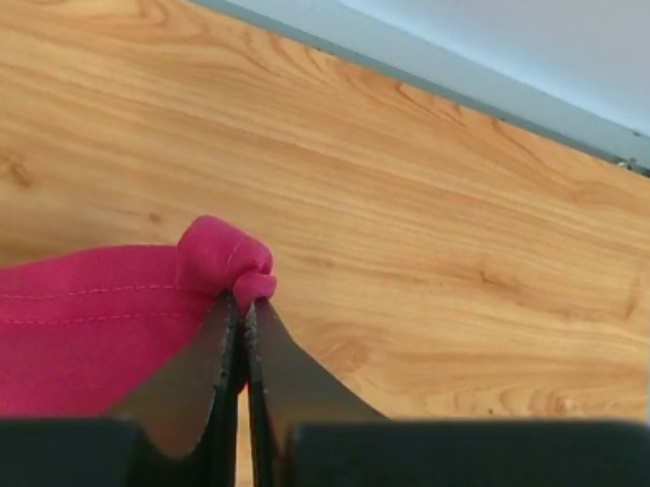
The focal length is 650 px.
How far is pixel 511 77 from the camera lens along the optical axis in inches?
15.79

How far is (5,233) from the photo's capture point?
22.5 cm

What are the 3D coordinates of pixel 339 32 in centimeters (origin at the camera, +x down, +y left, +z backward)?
(-10.6, -0.7, -32.6)

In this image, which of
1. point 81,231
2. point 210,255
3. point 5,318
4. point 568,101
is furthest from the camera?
point 568,101

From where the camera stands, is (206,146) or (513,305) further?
(513,305)

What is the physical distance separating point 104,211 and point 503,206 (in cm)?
22.1

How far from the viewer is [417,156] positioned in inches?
13.28

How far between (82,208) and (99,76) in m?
0.053

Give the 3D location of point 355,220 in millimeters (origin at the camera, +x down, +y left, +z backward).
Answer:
(-11, -14, -314)

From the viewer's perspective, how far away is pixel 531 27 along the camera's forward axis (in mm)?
343

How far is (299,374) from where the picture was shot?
97 millimetres

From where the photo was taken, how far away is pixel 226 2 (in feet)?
0.949

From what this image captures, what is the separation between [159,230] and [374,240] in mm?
109

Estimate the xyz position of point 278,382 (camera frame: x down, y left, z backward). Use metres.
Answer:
(0.020, 0.007, -0.093)

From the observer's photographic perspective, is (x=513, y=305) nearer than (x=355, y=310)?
No

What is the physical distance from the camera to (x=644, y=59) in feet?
1.201

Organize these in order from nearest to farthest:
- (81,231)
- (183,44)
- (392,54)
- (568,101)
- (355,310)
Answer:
(81,231) < (183,44) < (355,310) < (392,54) < (568,101)

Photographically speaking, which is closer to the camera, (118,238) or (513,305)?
(118,238)

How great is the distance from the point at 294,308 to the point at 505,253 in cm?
13.8

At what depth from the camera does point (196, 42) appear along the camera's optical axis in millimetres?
271

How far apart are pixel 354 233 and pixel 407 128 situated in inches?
2.53

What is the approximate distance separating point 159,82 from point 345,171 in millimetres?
98

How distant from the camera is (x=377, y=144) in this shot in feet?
1.060
